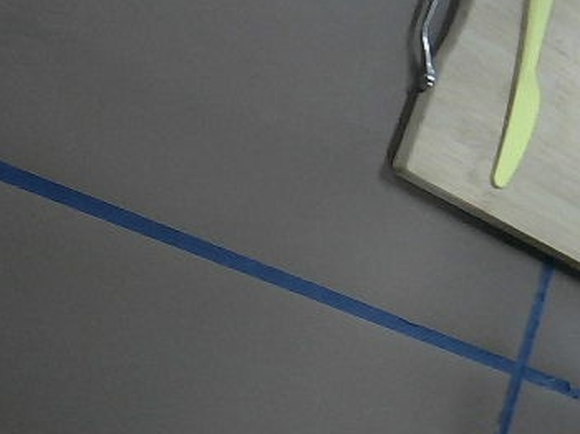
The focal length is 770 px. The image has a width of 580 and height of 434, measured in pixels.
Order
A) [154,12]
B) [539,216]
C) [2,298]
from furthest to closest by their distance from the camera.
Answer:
[539,216], [154,12], [2,298]

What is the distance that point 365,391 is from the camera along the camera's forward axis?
0.500 metres

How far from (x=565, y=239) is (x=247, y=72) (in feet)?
0.838

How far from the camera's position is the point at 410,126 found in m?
0.503

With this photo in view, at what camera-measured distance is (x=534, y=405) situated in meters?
0.553

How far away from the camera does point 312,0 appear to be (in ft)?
1.588

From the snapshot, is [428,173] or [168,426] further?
[428,173]

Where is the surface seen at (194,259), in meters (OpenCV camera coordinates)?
(-0.056, 0.025, 0.456)

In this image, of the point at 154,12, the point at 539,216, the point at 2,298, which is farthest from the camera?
the point at 539,216

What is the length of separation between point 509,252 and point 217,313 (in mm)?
217

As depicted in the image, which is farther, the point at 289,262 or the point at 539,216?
the point at 539,216

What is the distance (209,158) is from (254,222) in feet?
0.157

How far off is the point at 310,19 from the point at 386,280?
175 millimetres

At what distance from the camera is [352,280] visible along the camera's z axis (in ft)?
1.627

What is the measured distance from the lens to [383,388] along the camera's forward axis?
505 millimetres

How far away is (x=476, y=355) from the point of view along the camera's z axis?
533 millimetres

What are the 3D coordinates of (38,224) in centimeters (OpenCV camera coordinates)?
(-13.7, 0.4, 42.2)

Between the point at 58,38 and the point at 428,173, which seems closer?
the point at 58,38

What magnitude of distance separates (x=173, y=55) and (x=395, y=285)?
0.670ft

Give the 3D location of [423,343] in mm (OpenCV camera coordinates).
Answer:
(90, 85, 516)

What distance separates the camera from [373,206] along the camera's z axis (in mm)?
501

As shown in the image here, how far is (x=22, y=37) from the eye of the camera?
0.418 meters

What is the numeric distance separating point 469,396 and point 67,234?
292mm
